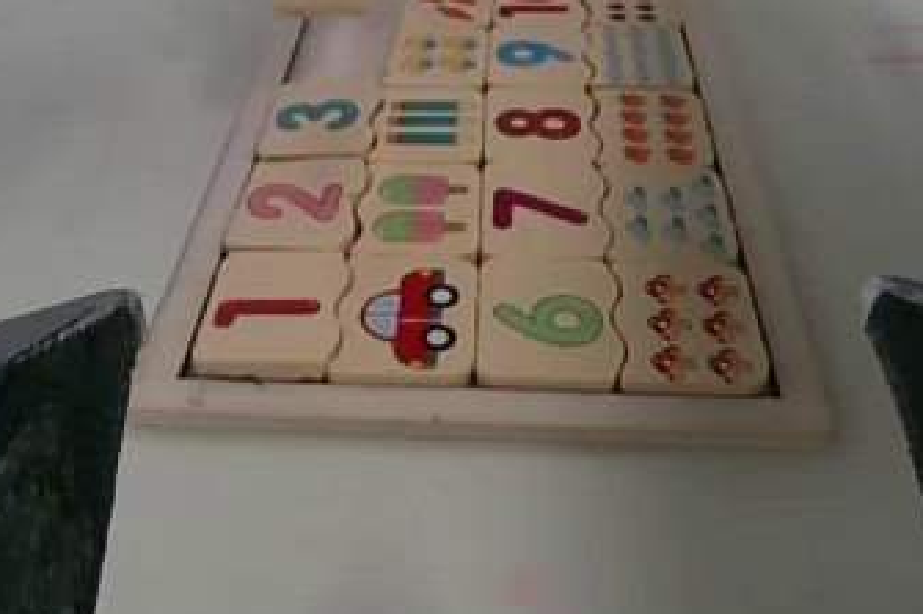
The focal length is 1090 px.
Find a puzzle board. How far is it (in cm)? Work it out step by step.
Location: (480, 224)
Edges: (208, 194), (764, 210)
Span in pixels = √((764 - 208)² + (210 - 194)²) = 556 px
True span ≈ 12.9 cm
Distance from the camera = focal length · true span / span in pixels = 1090 · 12.9 / 556 = 25.3 cm
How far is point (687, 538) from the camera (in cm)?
17.9
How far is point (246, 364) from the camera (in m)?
0.206
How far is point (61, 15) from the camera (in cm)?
34.3
